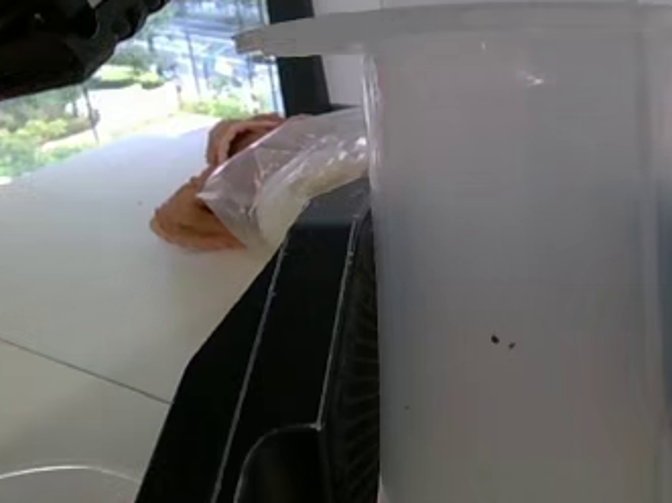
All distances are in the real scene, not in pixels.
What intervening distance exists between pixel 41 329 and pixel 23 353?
2.6cm

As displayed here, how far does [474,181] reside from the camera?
2.98 inches

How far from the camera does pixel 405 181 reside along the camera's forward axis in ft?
0.26

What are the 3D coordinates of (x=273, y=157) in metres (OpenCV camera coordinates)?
(-0.042, -0.065, 0.550)

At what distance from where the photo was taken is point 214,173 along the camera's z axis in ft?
1.84

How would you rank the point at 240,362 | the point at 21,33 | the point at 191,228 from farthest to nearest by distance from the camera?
1. the point at 191,228
2. the point at 21,33
3. the point at 240,362

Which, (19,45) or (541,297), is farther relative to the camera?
(19,45)

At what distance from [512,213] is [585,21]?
1.9 cm

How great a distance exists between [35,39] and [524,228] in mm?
68

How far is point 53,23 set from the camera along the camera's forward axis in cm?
10.5

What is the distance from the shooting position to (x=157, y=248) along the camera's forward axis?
61.3 cm

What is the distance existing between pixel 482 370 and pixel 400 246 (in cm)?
1.5

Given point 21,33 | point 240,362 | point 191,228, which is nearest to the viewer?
point 240,362

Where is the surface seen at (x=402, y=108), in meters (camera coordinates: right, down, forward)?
(0.007, -0.014, 0.078)

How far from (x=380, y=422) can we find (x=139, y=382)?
14.87 inches

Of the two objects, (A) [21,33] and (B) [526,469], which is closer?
(B) [526,469]

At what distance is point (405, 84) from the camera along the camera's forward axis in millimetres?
77

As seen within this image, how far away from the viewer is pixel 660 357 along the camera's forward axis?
7.6 cm

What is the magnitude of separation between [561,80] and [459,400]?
33 millimetres

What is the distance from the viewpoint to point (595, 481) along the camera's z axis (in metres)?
0.08

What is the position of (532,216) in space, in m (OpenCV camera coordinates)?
(0.019, -0.003, 0.074)

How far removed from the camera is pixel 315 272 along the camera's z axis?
0.08 meters

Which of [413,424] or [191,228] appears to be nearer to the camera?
[413,424]
